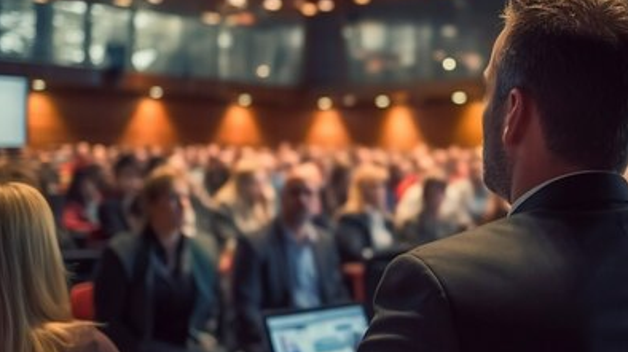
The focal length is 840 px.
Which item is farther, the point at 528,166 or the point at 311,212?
the point at 311,212

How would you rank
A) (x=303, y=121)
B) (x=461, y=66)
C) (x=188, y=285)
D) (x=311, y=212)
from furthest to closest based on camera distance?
1. (x=303, y=121)
2. (x=461, y=66)
3. (x=311, y=212)
4. (x=188, y=285)

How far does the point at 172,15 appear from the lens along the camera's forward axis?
19.9 meters

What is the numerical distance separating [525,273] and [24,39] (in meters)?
18.0

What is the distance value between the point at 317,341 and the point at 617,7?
2.33 metres

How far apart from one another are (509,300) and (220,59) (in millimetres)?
19992

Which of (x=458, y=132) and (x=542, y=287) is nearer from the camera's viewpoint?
(x=542, y=287)

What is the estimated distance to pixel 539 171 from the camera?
112 cm

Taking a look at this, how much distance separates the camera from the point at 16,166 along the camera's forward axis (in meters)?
4.61

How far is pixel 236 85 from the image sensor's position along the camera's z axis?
2076 cm

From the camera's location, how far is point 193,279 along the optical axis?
4.34 metres

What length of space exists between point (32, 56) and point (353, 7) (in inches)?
298

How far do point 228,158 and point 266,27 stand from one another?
30.8 feet

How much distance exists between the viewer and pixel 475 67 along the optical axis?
17977 mm

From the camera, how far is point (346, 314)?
3342 mm

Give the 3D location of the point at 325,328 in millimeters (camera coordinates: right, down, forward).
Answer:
(49, 592, 3271)

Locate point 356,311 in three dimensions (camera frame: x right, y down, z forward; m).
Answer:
(0.17, 0.54, 3.37)

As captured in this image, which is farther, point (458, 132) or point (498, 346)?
point (458, 132)

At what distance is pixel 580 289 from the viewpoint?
1.00 m

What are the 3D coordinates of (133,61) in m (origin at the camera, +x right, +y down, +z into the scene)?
(-4.06, -2.60, 19.44)

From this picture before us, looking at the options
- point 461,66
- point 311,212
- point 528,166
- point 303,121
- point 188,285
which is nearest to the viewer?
point 528,166

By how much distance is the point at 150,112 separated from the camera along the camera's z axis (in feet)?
67.8

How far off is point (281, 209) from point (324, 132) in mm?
17188
